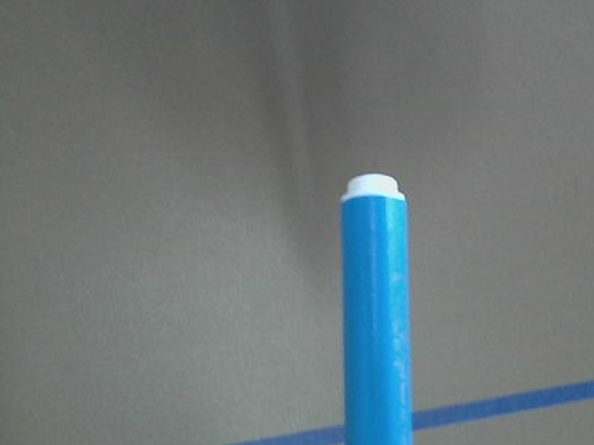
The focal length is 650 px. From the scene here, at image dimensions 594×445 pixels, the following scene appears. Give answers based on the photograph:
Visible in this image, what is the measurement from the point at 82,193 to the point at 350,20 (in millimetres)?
129

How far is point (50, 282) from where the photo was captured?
11.03 inches

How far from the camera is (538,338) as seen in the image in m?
0.312

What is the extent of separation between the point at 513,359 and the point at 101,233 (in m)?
0.201

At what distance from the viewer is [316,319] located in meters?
0.297

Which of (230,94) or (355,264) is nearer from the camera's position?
(355,264)

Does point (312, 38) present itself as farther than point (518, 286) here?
No

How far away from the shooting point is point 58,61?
0.844 ft

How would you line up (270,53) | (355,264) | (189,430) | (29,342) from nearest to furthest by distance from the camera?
1. (355,264)
2. (270,53)
3. (29,342)
4. (189,430)

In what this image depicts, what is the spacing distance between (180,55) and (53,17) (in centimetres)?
4.8

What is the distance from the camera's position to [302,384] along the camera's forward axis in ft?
1.006

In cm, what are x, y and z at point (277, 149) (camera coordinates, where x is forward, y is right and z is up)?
(27.5, -0.8, 3.0)

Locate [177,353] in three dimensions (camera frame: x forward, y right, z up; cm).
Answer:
(29.5, -5.4, -5.9)

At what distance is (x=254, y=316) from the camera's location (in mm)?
294

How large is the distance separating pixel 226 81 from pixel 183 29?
0.025 metres

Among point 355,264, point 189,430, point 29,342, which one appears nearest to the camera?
point 355,264

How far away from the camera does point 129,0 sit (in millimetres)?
253

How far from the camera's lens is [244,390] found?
30.4cm

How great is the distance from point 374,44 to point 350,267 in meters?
0.157

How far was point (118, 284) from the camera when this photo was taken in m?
0.283

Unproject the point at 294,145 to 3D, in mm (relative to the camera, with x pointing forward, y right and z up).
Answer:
(275, -1, 32)

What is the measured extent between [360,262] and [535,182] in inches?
7.28

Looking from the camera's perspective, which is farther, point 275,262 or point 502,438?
point 502,438
